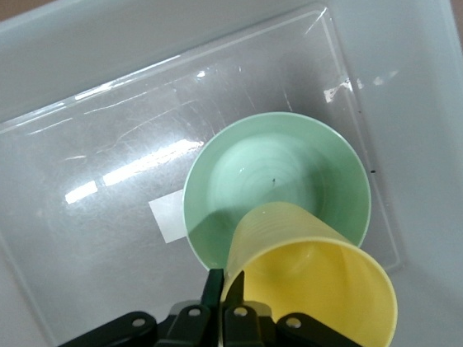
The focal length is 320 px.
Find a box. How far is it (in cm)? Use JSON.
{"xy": [408, 60], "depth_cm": 17.1}
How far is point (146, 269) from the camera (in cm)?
25.3
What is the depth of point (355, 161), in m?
0.21
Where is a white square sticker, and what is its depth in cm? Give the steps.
Location: (167, 218)
Endpoints: (165, 195), (181, 237)
Span in pixels = √((181 − 165)² + (237 − 195)²) = 45 px
True span ≈ 3.6 cm
Distance = focal length × true span ÷ span in pixels = 320 × 3.6 ÷ 45 = 25.6 cm
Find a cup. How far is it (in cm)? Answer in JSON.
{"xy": [325, 284], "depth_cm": 18.8}
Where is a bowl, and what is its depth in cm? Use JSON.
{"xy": [276, 176], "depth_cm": 24.7}
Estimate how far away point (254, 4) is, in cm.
19.6
